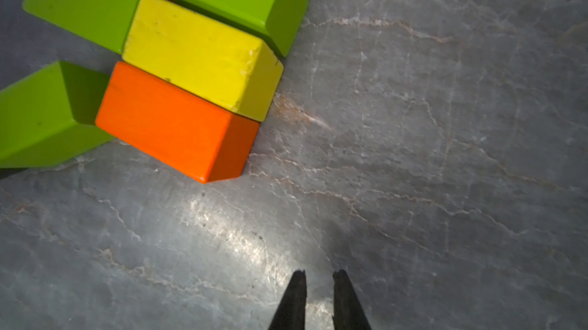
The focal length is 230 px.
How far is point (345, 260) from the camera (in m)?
0.11
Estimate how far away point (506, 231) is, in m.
0.10
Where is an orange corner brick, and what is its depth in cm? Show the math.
Location: (188, 132)
Opposite edges: (160, 160), (190, 93)
Size in pixels = √((190 - 160)² + (160 - 93)²) = 73 px
Physical size ≈ 2.9 cm
Depth = focal length × physical size / size in pixels = 230 × 2.9 / 73 = 9.1 cm
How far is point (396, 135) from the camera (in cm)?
11.2
